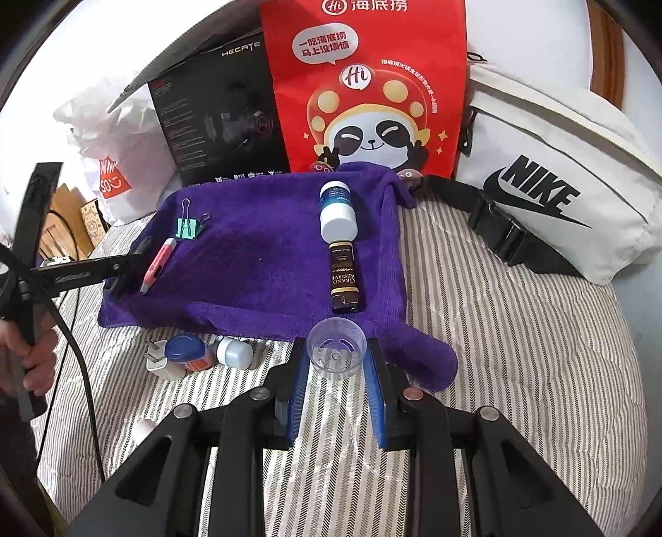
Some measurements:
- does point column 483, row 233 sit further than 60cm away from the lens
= no
